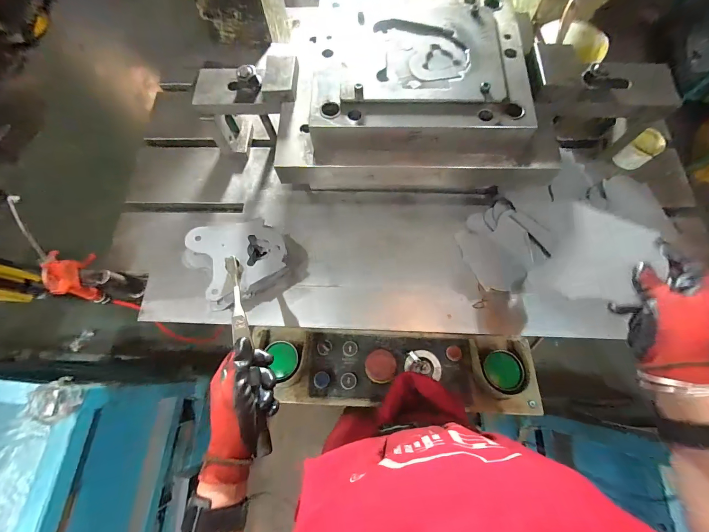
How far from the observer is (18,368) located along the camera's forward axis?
1.283 metres

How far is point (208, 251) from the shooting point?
1.554ft

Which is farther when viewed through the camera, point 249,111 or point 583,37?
point 583,37

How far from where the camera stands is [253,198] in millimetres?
606

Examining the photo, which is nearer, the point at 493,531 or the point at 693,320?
the point at 493,531

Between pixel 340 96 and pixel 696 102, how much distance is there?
236.6cm

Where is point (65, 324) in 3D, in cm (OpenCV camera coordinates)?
(-133.0, 26.9, 139.6)

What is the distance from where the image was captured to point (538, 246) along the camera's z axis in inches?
21.70

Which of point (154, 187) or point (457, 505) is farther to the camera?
point (154, 187)

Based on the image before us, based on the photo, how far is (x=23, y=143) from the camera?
5.373 ft

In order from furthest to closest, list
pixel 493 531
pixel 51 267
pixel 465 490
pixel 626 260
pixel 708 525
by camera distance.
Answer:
pixel 51 267 → pixel 626 260 → pixel 708 525 → pixel 465 490 → pixel 493 531

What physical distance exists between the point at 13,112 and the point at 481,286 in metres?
2.407

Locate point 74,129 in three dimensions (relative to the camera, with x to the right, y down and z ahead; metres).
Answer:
(-1.748, -0.851, 1.892)

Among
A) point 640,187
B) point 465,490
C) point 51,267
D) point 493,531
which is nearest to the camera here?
point 493,531

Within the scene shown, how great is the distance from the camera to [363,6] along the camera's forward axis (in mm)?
484

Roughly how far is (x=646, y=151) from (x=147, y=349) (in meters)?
1.943

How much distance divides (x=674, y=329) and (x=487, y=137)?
0.315 meters

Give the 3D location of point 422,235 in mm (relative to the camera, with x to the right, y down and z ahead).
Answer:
(129, -57, 577)

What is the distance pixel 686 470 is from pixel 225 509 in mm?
451

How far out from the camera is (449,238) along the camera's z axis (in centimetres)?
57.1

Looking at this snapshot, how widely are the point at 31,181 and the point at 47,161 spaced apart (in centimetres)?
14.7

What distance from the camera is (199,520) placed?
29.7 cm

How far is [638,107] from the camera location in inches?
20.54
